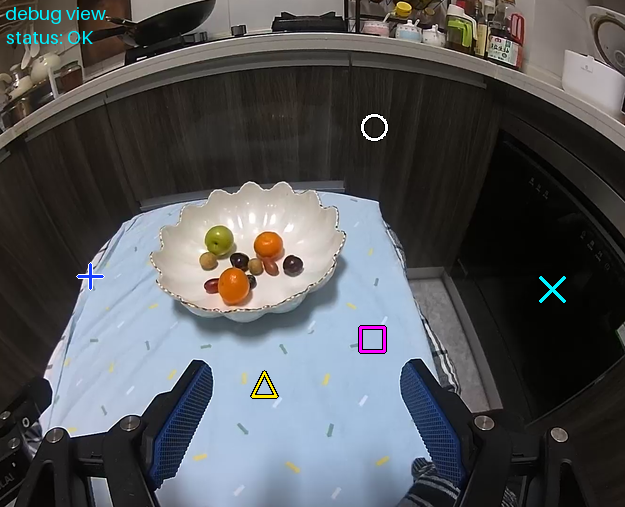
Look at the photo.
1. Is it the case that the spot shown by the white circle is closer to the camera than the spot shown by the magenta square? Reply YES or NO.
NO.
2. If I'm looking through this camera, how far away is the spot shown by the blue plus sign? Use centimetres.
44.0 cm.
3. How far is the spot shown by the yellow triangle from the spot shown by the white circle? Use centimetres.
61.3 cm.
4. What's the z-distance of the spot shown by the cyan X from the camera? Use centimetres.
47.1 cm.
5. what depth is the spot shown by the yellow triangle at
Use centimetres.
31.1 cm.
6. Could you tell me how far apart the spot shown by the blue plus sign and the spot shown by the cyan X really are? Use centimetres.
94.6 cm.
